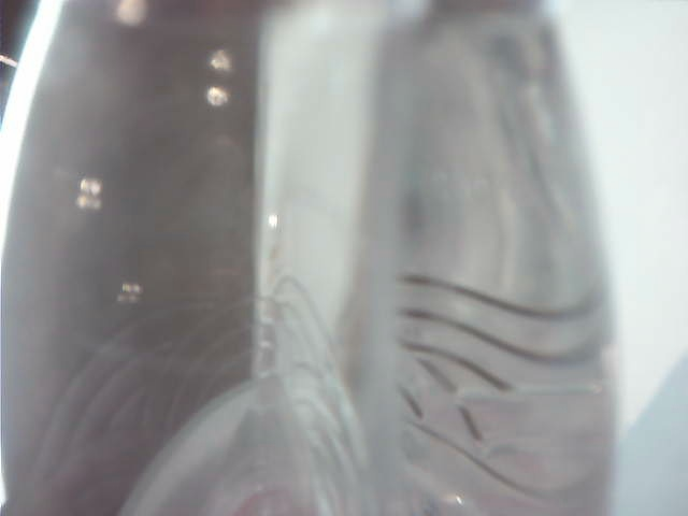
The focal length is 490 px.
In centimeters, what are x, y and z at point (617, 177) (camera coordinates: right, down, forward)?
(9.1, -2.8, 16.8)

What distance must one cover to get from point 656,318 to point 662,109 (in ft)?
0.214

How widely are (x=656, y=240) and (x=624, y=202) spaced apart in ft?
0.059

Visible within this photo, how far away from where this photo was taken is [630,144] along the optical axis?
16.2 centimetres

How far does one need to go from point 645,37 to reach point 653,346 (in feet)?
0.322

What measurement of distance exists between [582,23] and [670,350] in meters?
0.119

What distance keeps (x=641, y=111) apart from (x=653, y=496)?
12.7cm

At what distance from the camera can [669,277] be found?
0.152m

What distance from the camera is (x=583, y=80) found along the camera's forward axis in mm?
180

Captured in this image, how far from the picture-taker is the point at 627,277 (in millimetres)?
167

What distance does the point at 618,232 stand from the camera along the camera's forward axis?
0.169 m

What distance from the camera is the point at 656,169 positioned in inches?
6.02

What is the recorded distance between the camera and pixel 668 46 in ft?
0.478

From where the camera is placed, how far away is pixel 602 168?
17.4 centimetres

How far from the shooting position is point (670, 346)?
6.03 inches

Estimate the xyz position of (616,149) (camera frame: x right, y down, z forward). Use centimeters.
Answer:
(9.0, -3.7, 16.8)

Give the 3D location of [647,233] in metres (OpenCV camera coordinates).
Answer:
(0.095, -0.008, 0.158)
